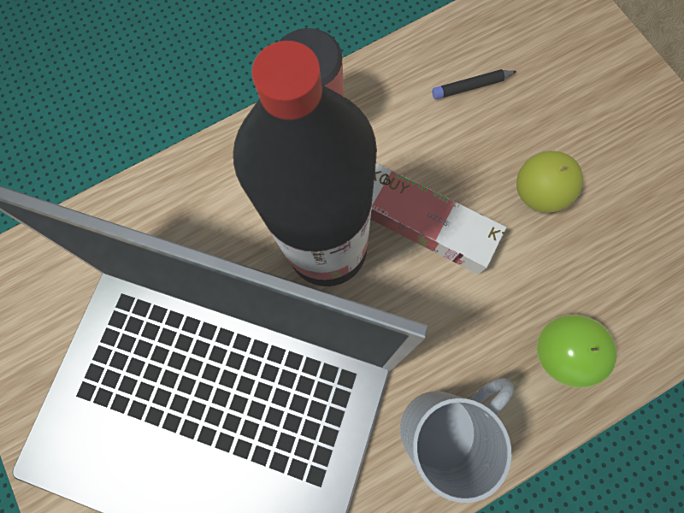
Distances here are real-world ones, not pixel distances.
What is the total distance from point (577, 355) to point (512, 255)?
0.13 metres

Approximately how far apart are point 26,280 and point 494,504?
1147mm

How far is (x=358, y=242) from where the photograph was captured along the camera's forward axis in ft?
1.23

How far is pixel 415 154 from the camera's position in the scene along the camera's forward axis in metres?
0.53

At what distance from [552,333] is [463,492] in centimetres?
16.8

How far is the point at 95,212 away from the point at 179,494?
31.7 cm

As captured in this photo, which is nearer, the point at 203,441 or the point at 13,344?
the point at 203,441

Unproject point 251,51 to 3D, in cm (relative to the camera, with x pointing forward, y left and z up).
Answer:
(147.9, 29.2, 66.3)

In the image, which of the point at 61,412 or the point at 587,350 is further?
the point at 61,412

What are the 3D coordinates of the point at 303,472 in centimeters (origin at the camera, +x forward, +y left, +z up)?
(44.0, 3.7, -20.8)

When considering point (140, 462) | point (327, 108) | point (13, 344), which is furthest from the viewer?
point (13, 344)

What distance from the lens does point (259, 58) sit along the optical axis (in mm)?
204

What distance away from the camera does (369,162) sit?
26.9cm

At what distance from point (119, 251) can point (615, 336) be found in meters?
0.48

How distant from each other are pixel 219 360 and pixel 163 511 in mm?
148

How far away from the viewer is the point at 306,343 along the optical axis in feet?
1.54

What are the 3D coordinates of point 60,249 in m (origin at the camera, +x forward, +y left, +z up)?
(0.513, 0.316, 0.008)

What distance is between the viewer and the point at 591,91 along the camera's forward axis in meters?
0.54

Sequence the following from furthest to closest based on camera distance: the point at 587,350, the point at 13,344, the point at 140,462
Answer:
1. the point at 13,344
2. the point at 140,462
3. the point at 587,350

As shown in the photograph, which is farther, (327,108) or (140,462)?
(140,462)

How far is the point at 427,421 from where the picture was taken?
45.6 centimetres

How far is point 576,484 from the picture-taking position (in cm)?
115.8

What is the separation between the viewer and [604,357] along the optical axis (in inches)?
16.12
